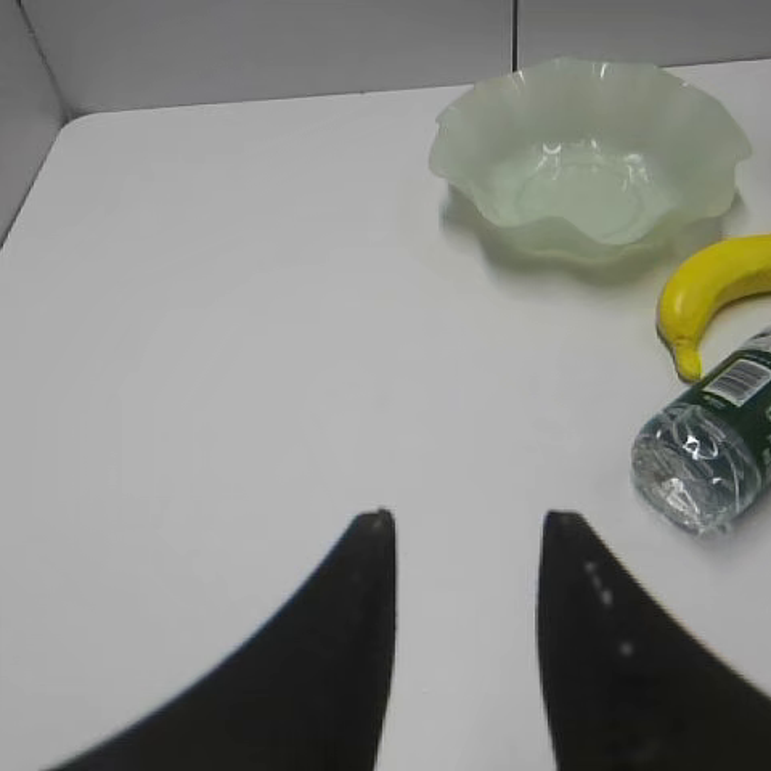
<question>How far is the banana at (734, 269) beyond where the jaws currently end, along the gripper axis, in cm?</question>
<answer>approximately 37.3 cm</answer>
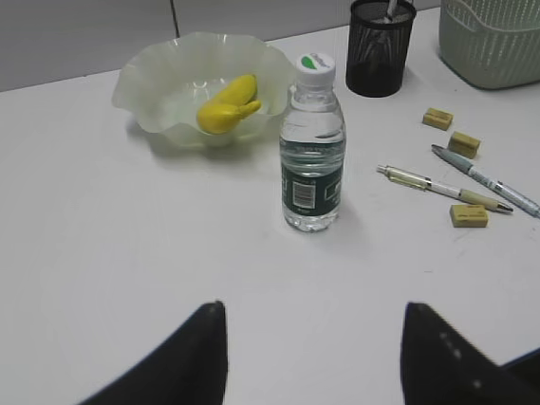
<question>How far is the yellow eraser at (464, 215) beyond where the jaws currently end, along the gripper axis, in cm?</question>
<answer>approximately 33.6 cm</answer>
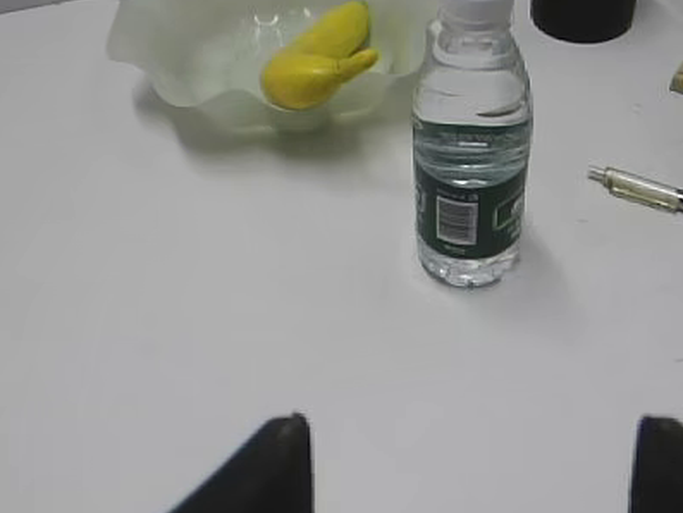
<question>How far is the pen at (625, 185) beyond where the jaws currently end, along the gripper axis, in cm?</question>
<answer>approximately 39.2 cm</answer>
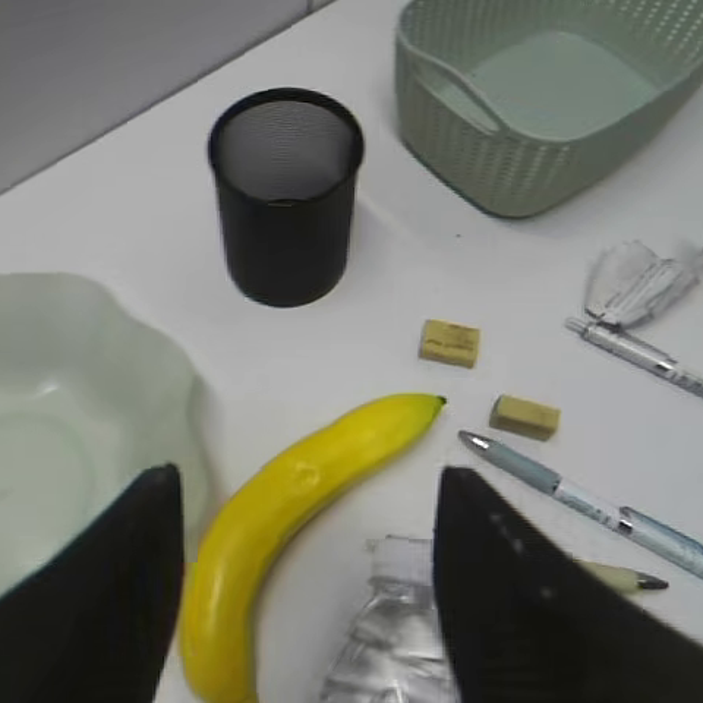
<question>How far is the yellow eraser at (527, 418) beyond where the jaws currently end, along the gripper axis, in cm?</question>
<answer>approximately 24.2 cm</answer>
